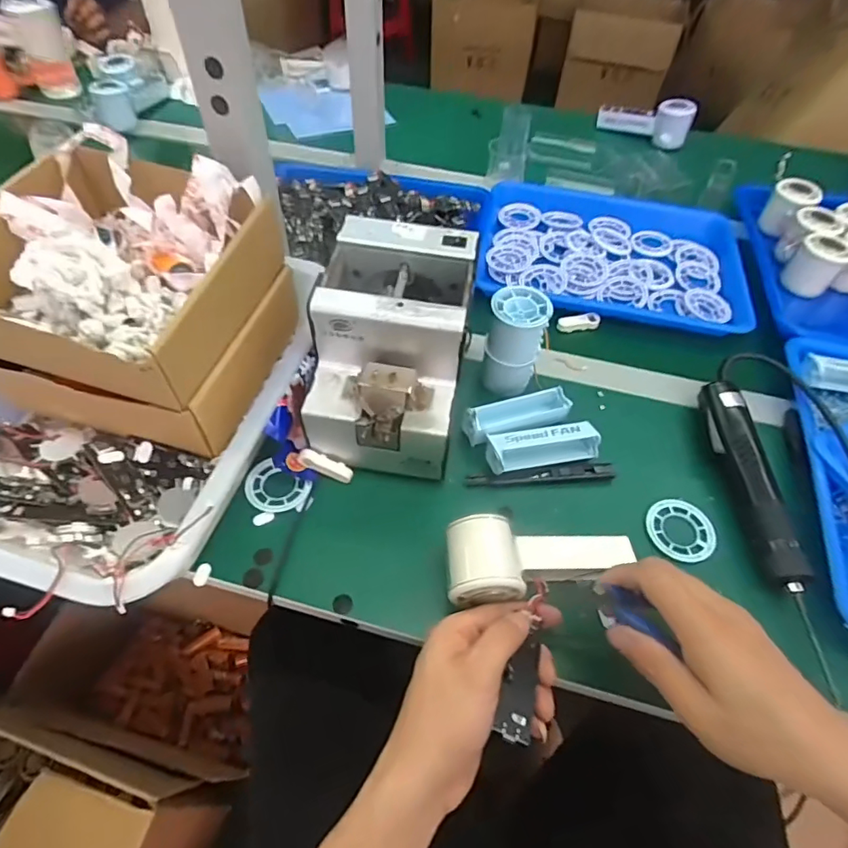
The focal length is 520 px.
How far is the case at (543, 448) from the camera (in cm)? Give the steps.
Edges: (485, 456), (601, 438)
Physical span ≈ 11.0 cm
Span in the image = √((601 − 485)² + (456 − 438)²) = 117 px
Depth = focal length × physical span ÷ span in the image = 520 × 11.0 ÷ 117 = 48.9 cm
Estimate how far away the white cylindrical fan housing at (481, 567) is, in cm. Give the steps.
Edges: (485, 513), (485, 604)
Physical span ≈ 7.2 cm
Span in the image = 604 − 513 = 91 px
Depth = focal length × physical span ÷ span in the image = 520 × 7.2 ÷ 91 = 41.1 cm
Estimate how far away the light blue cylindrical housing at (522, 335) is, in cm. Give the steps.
Edges: (522, 285), (508, 397)
Physical span ≈ 11.3 cm
Span in the image = √((522 − 508)² + (397 − 285)²) = 113 px
Depth = focal length × physical span ÷ span in the image = 520 × 11.3 ÷ 113 = 52.0 cm
